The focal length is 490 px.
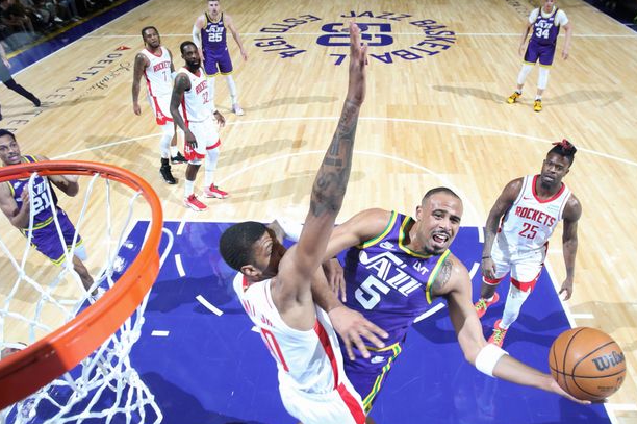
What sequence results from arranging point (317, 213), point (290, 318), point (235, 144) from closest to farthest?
1. point (317, 213)
2. point (290, 318)
3. point (235, 144)

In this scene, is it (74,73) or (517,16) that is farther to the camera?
(517,16)

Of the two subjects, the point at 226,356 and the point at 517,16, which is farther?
the point at 517,16

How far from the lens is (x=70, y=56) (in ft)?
38.3

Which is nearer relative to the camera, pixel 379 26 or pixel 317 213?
pixel 317 213

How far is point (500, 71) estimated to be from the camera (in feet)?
32.6

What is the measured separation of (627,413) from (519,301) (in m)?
1.08

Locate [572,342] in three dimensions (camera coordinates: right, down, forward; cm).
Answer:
(143, 73, 266)

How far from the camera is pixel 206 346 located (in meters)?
4.17

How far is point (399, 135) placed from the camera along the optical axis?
756cm

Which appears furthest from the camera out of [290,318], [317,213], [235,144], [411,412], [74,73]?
[74,73]

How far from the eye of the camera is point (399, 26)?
13.0 meters

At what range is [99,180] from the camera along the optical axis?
257 inches

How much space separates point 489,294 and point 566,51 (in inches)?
235

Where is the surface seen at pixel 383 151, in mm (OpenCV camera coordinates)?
(949, -872, 7119)

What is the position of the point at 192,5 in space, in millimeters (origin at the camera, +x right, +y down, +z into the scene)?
(-3907, -6393, 15709)

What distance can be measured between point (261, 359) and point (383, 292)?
5.69ft

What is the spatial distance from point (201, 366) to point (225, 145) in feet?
13.8

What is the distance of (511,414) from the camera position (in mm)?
3512

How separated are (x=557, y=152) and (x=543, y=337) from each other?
1.68 meters

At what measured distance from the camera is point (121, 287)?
1978 millimetres

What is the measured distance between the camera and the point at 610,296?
450cm

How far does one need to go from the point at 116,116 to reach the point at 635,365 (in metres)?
8.17
